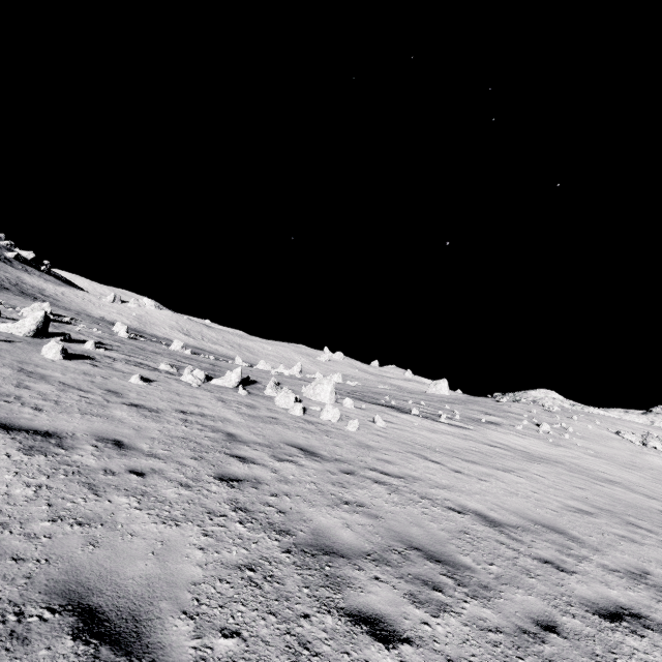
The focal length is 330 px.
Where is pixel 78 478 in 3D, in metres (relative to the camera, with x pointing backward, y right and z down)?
(-4.54, -3.47, 2.02)

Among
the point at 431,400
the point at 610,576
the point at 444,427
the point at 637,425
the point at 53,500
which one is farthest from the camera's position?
the point at 637,425

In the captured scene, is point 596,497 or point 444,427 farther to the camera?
point 444,427

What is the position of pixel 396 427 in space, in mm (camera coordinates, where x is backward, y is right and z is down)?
(-13914, 2761, 4066)

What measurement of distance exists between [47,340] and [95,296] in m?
72.6

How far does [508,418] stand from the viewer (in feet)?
80.1

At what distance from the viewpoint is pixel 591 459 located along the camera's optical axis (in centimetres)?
1770

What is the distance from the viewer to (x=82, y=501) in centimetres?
407

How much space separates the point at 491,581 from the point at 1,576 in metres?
5.51

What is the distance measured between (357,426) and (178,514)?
8033 millimetres

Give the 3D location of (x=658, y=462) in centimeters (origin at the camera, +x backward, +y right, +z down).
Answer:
(-2128, 2105, 848)

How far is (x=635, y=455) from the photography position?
2172 cm

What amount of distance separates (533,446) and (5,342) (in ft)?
79.4

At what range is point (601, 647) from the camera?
385 cm

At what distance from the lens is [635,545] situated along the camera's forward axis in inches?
295

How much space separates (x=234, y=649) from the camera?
8.79ft

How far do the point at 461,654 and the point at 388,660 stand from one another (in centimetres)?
84

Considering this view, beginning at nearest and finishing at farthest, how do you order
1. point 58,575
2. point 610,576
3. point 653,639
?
point 58,575, point 653,639, point 610,576

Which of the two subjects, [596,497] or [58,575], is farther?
[596,497]

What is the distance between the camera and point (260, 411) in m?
11.3

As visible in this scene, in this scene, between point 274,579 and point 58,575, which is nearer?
point 58,575

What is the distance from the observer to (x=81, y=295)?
236 feet

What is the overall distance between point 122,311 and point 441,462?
76.0 m
